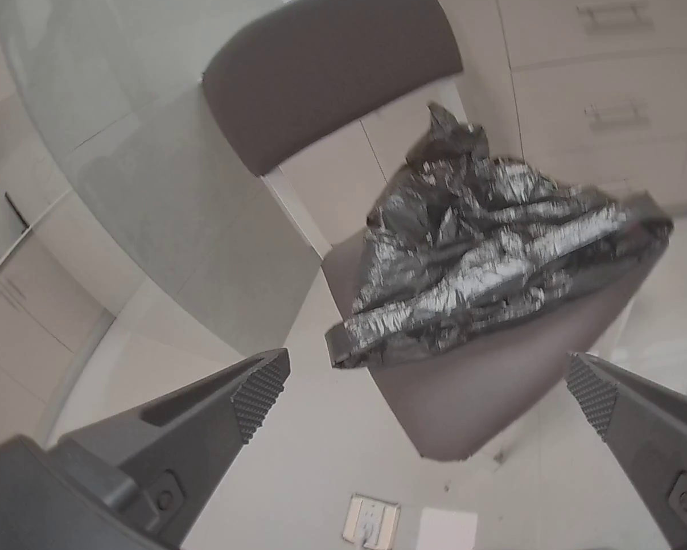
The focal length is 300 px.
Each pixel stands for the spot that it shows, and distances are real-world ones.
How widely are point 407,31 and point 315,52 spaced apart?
0.481 feet

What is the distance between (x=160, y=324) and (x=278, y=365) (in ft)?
3.85

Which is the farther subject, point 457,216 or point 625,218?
point 457,216

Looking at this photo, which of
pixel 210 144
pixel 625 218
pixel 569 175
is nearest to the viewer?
pixel 625 218

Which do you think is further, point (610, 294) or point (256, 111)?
point (256, 111)

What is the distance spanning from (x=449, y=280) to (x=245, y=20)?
1.10 m

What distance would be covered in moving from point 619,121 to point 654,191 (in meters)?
0.27

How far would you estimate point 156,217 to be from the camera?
26.31 inches

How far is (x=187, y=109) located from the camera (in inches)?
27.35

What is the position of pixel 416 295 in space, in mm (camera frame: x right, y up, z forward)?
(68, -21, 277)

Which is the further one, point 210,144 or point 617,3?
point 210,144

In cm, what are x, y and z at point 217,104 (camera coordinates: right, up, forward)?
(-17.3, 20.7, 33.7)

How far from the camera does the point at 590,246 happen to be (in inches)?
8.32

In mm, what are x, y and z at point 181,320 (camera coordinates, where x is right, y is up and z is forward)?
(-475, -144, 854)

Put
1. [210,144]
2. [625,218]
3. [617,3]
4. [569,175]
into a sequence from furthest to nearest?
[210,144] > [569,175] > [617,3] > [625,218]

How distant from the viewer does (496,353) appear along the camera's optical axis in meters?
0.25

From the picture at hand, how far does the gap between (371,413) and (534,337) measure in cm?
59.6

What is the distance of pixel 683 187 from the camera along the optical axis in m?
0.43

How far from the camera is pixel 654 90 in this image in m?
0.31

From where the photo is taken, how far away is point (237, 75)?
322mm

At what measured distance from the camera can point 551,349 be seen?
0.23 metres

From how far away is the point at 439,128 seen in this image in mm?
351

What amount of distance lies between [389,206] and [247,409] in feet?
0.94
